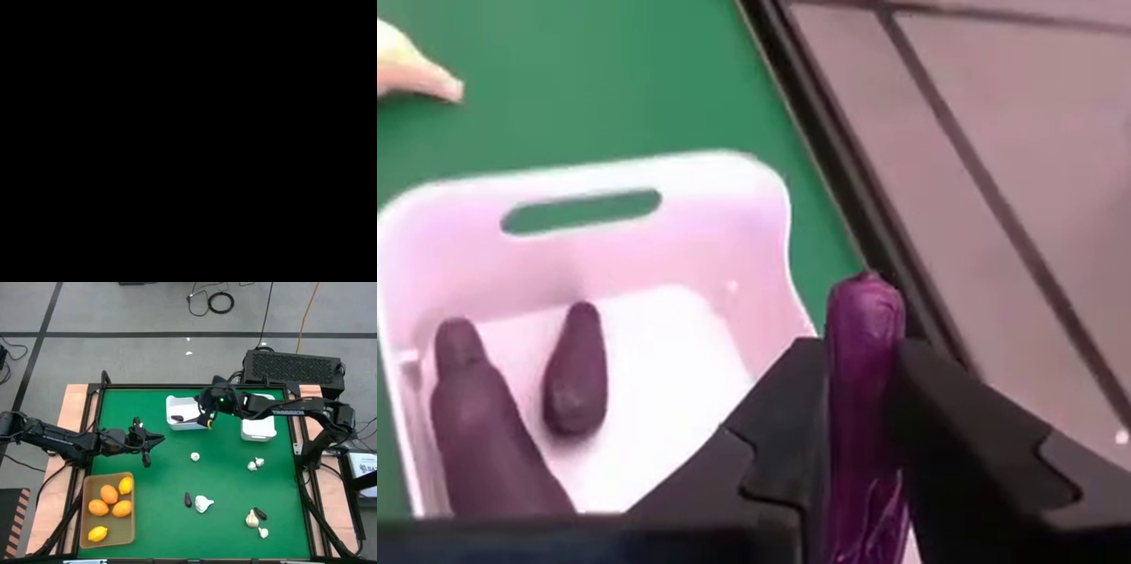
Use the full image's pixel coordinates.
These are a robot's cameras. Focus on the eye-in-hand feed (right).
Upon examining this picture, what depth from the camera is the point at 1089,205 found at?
1.948 meters

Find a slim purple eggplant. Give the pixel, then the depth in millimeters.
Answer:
[861, 441], 103 millimeters

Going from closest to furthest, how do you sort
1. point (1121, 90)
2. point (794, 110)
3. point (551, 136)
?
point (551, 136), point (794, 110), point (1121, 90)

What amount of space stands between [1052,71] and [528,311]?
2.414 metres

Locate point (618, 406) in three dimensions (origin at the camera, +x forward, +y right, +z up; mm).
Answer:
(274, -52, -48)

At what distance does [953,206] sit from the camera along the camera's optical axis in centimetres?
175.1

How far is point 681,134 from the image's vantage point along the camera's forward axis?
14.52 inches

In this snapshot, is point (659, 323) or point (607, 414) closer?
point (607, 414)

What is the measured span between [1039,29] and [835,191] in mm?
2437

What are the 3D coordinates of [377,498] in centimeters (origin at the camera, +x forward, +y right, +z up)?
(23.6, -12.3, -7.1)

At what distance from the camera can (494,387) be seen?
22.9 cm

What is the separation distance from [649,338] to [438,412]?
97 mm

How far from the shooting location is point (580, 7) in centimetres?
39.8

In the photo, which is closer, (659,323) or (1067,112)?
(659,323)

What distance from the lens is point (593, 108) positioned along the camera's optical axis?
359 mm

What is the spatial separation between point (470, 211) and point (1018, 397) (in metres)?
1.458

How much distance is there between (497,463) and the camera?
21.2 centimetres

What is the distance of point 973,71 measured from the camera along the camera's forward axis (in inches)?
83.78
